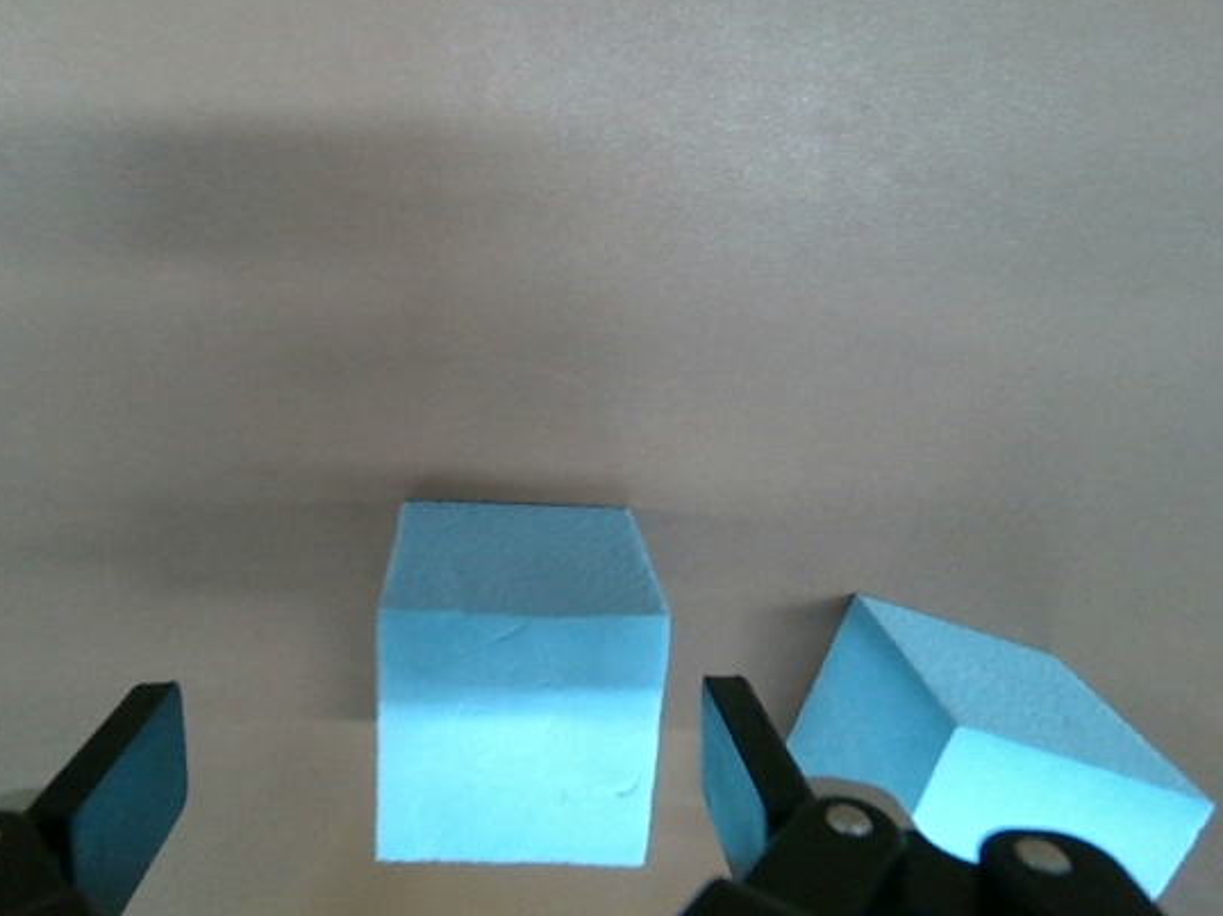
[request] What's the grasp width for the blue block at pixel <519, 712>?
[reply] 5.9 centimeters
